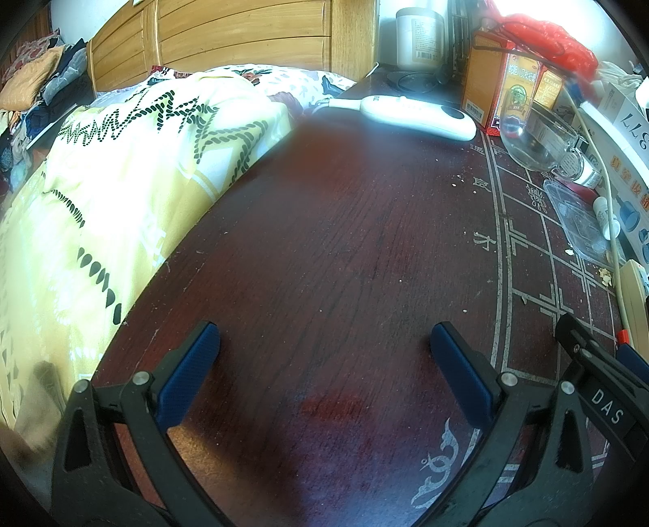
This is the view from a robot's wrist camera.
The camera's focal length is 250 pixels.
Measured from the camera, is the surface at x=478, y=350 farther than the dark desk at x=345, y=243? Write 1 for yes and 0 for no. 0
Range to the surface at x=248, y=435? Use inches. 2.5 in
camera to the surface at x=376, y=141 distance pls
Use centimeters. 15.1 cm
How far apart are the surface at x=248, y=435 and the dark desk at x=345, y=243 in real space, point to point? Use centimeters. 8.3 cm
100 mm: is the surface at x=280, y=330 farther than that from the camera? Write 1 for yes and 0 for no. 0
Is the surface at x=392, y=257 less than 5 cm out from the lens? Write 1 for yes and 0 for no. 0
